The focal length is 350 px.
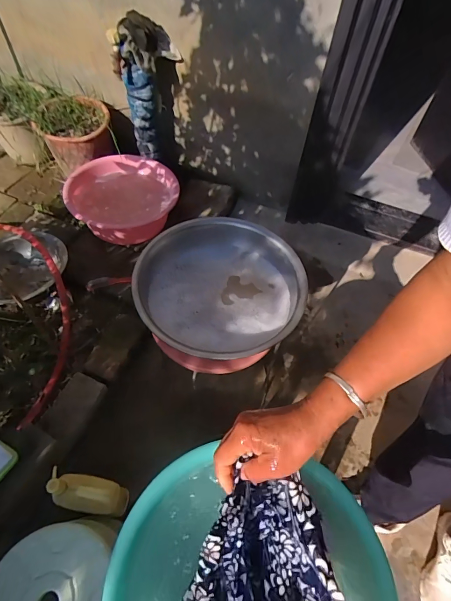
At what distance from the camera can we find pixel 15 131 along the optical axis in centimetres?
148.0

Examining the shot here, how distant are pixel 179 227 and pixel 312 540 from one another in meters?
0.642

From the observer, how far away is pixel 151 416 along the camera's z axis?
107.7cm

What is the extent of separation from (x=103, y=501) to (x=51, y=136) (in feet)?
4.469

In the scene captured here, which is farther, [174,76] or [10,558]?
[174,76]

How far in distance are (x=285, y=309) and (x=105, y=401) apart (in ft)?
2.137

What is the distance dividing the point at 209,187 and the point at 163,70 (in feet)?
1.609

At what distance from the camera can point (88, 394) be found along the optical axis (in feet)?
3.430

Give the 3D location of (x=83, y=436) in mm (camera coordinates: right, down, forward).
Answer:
(-408, 389, 990)

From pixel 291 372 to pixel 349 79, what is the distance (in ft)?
3.161

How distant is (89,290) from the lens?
51.69 inches

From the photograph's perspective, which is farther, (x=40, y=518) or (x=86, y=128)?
(x=86, y=128)

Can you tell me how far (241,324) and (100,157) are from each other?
3.821ft

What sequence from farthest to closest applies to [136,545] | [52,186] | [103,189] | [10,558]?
[52,186] → [103,189] → [10,558] → [136,545]

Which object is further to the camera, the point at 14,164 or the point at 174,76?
the point at 14,164

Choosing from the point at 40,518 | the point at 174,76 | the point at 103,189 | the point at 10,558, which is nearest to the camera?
the point at 10,558

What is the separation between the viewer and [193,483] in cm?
49.8

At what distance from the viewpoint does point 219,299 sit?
30.18 inches

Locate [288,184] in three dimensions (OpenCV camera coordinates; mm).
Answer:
(273, -503, 1489)

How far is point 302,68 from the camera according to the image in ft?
3.727

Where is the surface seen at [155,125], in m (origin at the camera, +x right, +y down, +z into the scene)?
(-0.292, -0.726, 1.434)

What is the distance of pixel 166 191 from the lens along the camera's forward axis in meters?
1.471

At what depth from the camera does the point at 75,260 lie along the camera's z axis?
4.378ft
